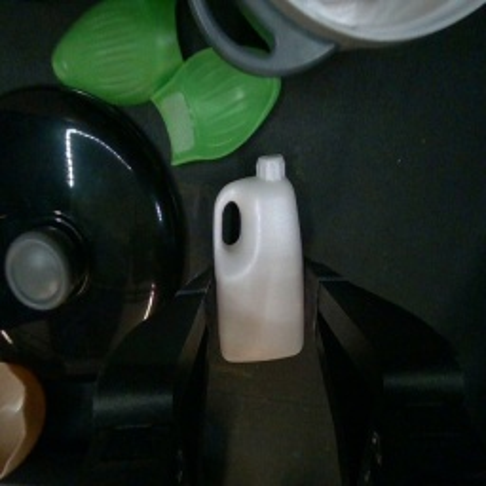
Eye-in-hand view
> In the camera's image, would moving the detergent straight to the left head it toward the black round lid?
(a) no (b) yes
b
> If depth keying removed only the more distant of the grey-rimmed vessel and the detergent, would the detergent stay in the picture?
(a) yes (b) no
b
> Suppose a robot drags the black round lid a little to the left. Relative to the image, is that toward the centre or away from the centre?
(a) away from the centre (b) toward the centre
a
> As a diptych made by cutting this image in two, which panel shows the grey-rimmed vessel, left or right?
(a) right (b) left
a
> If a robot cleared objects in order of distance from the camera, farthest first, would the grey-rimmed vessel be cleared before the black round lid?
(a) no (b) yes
a
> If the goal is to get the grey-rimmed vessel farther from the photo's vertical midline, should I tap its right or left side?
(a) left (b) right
a
